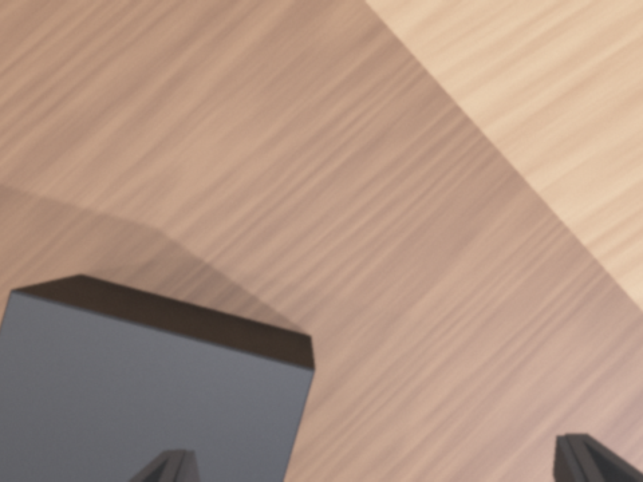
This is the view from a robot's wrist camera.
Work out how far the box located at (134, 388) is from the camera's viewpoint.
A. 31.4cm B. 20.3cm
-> B
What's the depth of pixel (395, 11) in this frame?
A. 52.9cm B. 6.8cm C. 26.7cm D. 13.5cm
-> C
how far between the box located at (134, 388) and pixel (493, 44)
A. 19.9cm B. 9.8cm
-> A
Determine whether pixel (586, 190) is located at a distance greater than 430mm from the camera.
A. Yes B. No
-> B
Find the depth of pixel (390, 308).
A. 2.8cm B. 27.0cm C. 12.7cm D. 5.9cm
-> B
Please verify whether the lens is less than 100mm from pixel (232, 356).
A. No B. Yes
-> A
